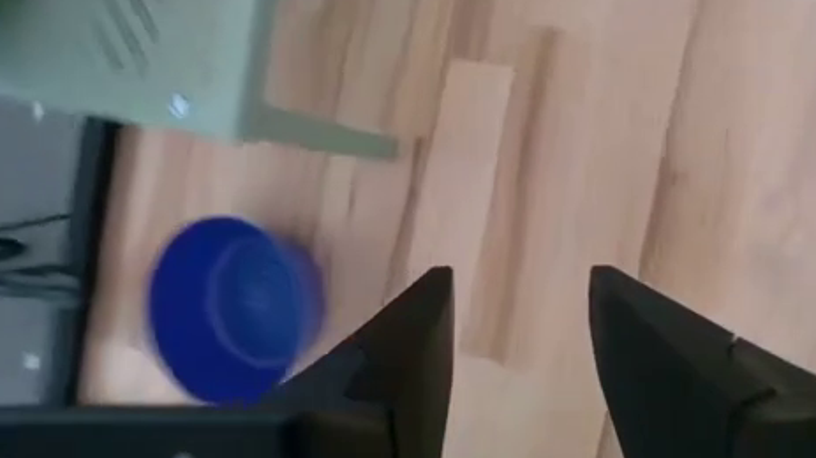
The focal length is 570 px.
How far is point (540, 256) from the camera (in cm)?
33.7
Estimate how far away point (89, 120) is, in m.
0.419
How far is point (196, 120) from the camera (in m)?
0.221
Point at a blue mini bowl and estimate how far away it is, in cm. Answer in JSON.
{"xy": [235, 291], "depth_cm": 39.7}
